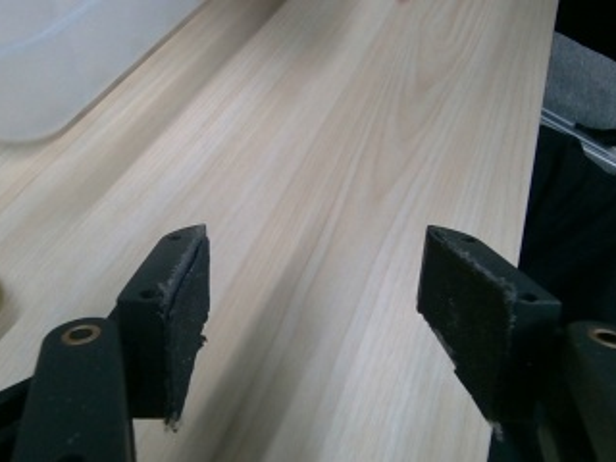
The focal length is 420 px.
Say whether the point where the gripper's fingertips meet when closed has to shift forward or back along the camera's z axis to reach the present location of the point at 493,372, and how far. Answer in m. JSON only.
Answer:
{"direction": "back", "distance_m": 0.038}

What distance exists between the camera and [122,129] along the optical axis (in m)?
0.17

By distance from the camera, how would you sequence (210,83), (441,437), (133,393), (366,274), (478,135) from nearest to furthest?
(133,393) → (441,437) → (366,274) → (210,83) → (478,135)

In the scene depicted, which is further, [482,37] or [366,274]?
[482,37]

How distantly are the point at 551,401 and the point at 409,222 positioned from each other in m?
0.12

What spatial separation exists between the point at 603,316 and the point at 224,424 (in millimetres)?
246

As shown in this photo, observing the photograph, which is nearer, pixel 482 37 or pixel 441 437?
pixel 441 437

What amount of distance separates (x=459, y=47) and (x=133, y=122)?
19.7 cm

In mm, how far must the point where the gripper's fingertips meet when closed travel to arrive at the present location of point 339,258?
55

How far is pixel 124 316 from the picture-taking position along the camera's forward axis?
2.67 inches

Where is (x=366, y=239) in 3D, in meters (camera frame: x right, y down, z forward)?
(0.024, 0.004, 0.175)

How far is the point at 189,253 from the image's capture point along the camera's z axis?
0.280ft

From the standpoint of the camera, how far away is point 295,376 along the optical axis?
0.14 metres

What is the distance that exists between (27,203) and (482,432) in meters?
0.18

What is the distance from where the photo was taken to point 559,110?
1406 millimetres

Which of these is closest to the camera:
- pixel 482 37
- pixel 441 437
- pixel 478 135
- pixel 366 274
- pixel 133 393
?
pixel 133 393

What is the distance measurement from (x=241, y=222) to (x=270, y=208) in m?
0.01

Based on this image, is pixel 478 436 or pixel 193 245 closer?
pixel 193 245

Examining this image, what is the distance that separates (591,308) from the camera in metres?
0.27

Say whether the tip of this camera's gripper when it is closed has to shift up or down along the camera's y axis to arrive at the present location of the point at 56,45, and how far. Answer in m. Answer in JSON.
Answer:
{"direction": "up", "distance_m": 0.064}

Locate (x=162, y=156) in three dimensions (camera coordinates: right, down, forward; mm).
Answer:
(-60, -30, 167)

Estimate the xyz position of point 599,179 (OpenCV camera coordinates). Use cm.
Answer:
(22.3, -3.9, 33.5)

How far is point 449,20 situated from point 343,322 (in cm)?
21.7

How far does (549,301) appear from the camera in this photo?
7.1 centimetres

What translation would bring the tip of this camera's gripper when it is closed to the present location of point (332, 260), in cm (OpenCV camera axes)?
(0.8, 0.4, 5.2)

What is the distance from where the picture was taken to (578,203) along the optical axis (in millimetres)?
321

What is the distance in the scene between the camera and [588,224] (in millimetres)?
311
